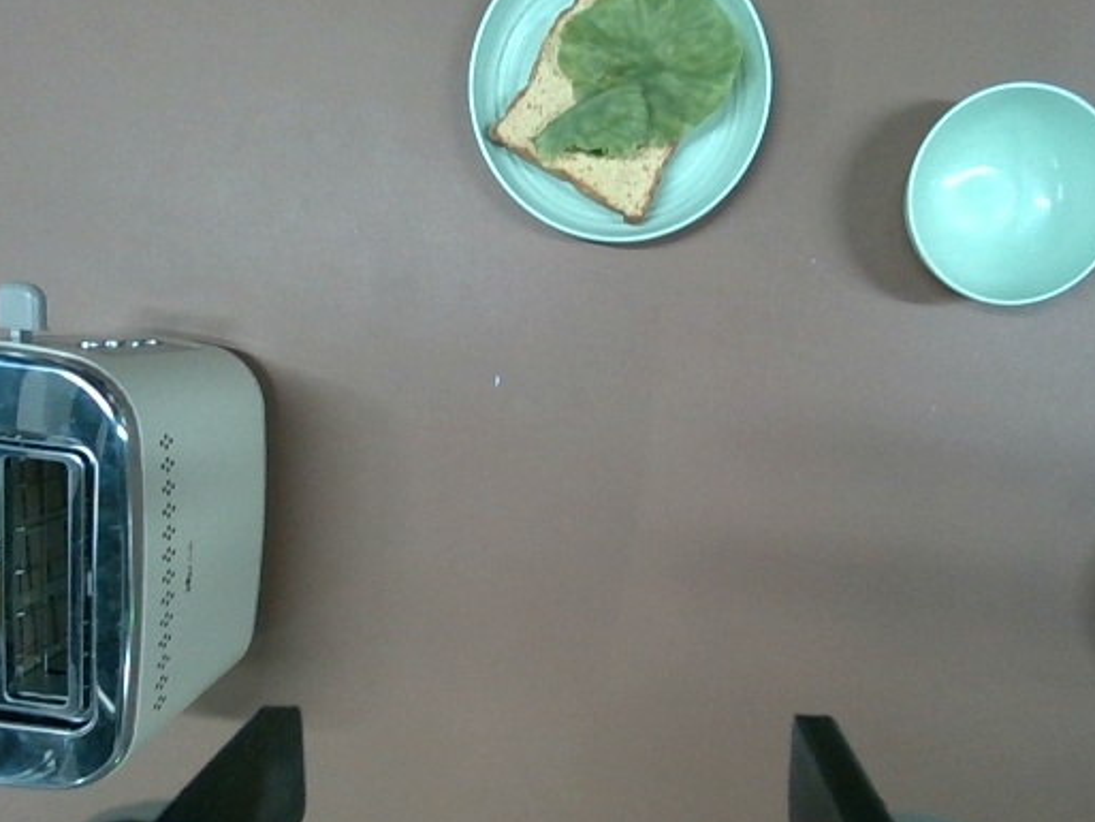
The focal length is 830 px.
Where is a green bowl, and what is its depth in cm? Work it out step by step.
Position in the image: (1017, 176)
Edge pixels: (966, 295), (1067, 93)
Span in pixels = sqrt((1067 - 966)**2 + (295 - 93)**2) = 226 px
True span ~ 13.6 cm
Distance = focal length * true span / span in pixels = 830 * 13.6 / 226 = 49.9 cm
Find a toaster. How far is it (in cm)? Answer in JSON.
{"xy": [112, 453], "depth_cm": 43.3}
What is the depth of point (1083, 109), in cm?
51.2
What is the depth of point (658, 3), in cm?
53.3
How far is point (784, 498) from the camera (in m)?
0.600
